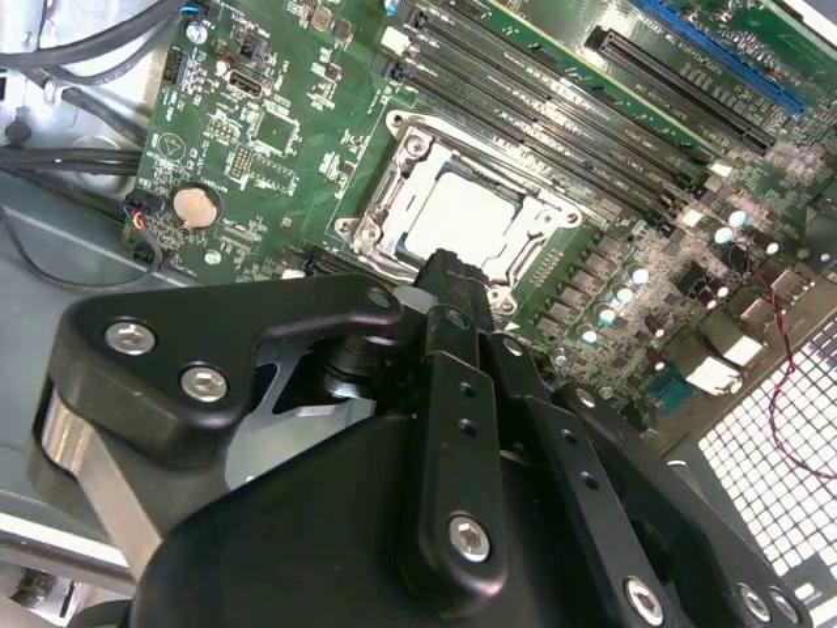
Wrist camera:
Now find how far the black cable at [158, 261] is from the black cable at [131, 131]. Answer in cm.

The Euclidean distance from the black cable at [131, 131] to the black cable at [158, 261] measures 6.2 cm.

